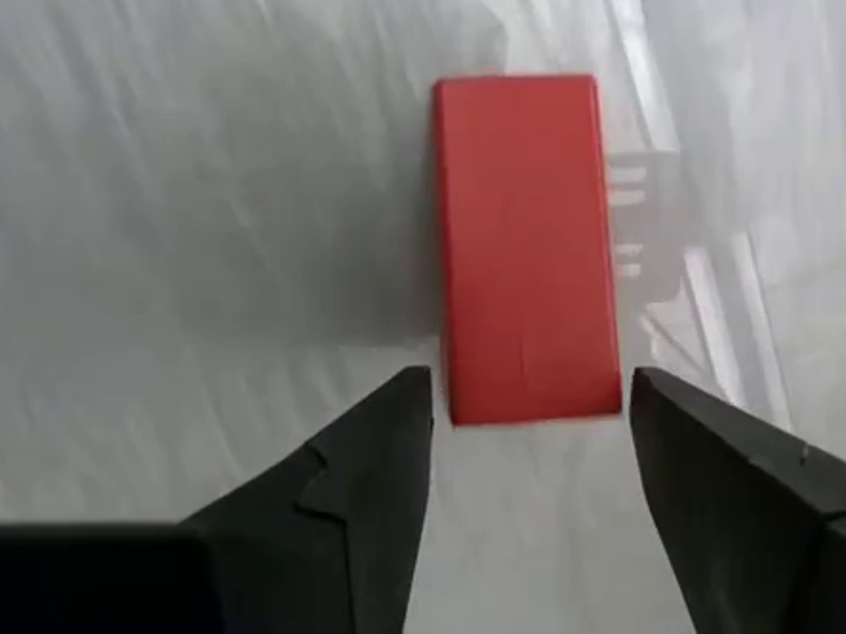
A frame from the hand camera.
Quick check: the flat red rectangular block wider than 2.5 inches? -> no
What's the end-to-end length of the flat red rectangular block? -> 2.1 inches
